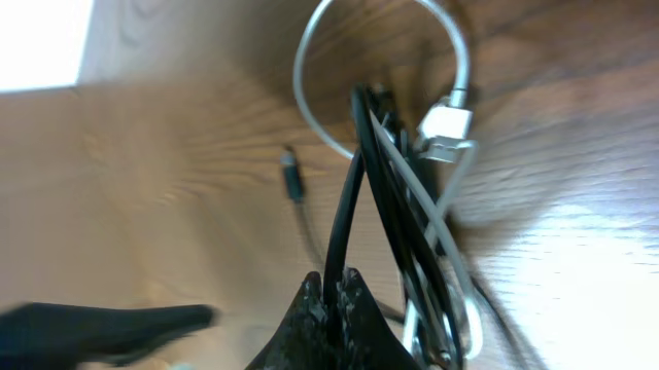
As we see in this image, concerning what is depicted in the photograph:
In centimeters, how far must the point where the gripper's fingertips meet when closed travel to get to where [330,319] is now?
2.7

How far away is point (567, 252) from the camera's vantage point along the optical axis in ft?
0.496

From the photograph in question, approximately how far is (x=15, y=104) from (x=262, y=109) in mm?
852

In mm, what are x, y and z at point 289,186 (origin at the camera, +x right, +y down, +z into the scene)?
(-31, 3, 288)

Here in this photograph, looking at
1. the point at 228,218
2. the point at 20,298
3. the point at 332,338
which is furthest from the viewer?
the point at 20,298

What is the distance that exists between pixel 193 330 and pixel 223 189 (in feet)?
0.817

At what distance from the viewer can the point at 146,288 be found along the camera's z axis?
0.933 m

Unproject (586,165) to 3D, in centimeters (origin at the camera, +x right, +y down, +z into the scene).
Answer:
(10.8, -0.7, 13.7)

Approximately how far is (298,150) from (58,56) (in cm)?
72.3

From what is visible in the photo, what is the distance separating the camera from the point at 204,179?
423 millimetres

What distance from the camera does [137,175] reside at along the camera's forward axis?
65.1cm

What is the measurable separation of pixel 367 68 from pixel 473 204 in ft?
0.323

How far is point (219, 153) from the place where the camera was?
1.213 ft

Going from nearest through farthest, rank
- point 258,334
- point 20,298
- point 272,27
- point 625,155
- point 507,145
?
point 625,155
point 507,145
point 272,27
point 258,334
point 20,298

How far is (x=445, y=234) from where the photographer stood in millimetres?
179

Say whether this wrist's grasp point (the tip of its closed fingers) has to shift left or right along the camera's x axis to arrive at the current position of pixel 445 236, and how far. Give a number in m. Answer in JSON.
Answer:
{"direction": "right", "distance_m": 0.064}

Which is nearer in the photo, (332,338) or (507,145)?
(332,338)

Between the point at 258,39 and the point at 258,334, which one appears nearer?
the point at 258,39

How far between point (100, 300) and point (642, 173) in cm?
106.6

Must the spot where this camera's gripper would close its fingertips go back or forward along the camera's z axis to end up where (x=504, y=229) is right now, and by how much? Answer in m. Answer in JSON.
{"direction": "forward", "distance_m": 0.074}

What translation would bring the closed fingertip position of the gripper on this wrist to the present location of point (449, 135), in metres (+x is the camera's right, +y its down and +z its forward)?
(0.059, -0.058, 0.064)

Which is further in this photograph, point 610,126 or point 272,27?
point 272,27

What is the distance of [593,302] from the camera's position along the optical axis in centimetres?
15.0

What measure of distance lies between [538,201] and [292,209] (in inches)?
7.65

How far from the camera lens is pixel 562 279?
156 mm

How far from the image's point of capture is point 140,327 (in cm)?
14.4

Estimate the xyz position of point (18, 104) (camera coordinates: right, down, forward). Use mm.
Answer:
(-733, -189, 787)
